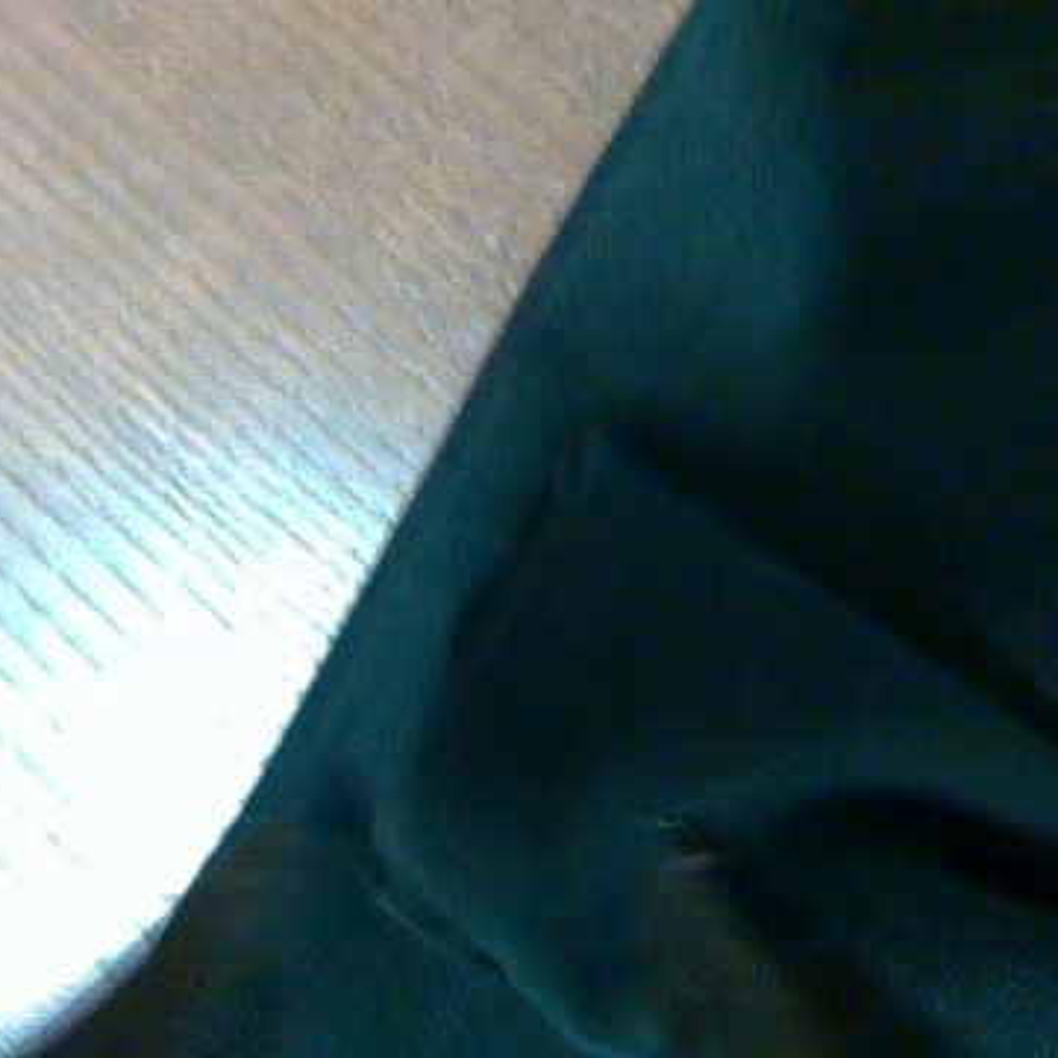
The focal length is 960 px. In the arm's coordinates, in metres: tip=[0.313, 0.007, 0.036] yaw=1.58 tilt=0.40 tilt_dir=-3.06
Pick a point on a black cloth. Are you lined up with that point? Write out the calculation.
Black cloth: pixel (891, 574)
Going straight down, the gripper lands at: (482, 725)
Error right in the picture ≈ 0.061 m
Error up in the picture ≈ 0.024 m
Picture right, in the arm's axes = (cos(yaw), sin(yaw)) = (cos(1.58), sin(1.58)) = (-0.009, 1.000)
Picture up, in the arm's axes = (-sin(yaw), cos(yaw)) = (-1.000, -0.009)
Move = error right × picture right + error up × picture up = 0.061 × (-0.009, 1.000) + 0.024 × (-1.000, -0.009) = (-0.025, 0.061) m
Goal = tip + move = (0.313, 0.007) + (-0.025, 0.061) = (0.288, 0.068) m
Distance to move = √((-0.025)² + 0.061²) = 0.066 m
Lined up (within 0.02 m)? 0.066 ≥ 0.02, so no
